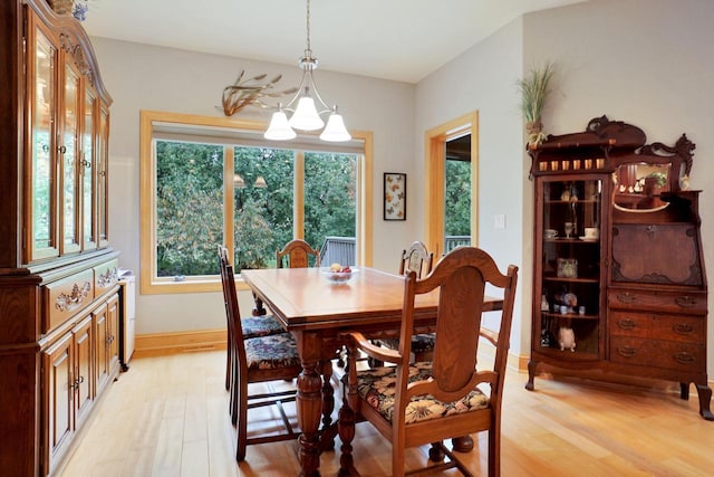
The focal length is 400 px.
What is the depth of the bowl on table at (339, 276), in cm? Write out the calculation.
Opposite edges: (320, 272), (360, 271)
Actual size ~ 24.6 cm
Size in pixels = sqrt((360 - 320)**2 + (272 - 271)**2) = 40 px
Depth = focal length * actual size / size in pixels = 400 * 24.6 / 40 = 246.0 cm
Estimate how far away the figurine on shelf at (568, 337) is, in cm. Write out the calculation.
Opposite edges: (565, 326), (565, 350)
Actual size ~ 17.2 cm
Size in pixels = 350 - 326 = 24 px
Depth = focal length * actual size / size in pixels = 400 * 17.2 / 24 = 286.7 cm
